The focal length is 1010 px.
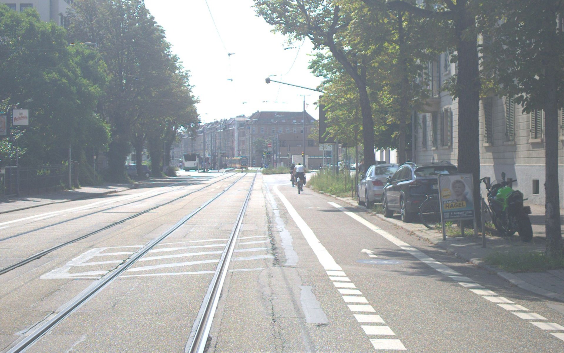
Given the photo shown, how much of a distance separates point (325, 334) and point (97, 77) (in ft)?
165

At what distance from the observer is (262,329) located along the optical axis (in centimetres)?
936

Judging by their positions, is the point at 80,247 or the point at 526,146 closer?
the point at 80,247

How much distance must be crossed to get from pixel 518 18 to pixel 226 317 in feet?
25.2

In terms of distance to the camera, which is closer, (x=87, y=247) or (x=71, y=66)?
(x=87, y=247)

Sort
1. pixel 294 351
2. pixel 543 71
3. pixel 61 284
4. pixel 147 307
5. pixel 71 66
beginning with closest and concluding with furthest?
pixel 294 351
pixel 147 307
pixel 61 284
pixel 543 71
pixel 71 66

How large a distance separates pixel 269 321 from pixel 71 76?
45306 mm

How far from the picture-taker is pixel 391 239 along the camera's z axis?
2084cm

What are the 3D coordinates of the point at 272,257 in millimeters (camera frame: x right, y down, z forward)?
(-129, 1361, 16265)

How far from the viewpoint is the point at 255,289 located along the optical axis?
12443 millimetres

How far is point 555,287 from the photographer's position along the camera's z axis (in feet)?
43.5

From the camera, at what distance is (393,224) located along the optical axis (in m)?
25.9

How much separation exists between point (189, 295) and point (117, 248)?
6448 mm

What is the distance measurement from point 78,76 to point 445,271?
4137cm

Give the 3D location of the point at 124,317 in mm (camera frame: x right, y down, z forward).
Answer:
(-1542, 1424, 9963)

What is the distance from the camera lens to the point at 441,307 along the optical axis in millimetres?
11151

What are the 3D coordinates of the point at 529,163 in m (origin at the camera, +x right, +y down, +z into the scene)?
(8.32, -0.33, 33.61)

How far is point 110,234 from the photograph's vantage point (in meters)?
21.1

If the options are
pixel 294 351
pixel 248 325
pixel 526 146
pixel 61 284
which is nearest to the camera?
pixel 294 351

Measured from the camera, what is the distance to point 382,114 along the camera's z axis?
46.7m

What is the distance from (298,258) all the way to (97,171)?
56.2 metres

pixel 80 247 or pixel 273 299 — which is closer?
pixel 273 299

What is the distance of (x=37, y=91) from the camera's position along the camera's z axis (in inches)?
2139
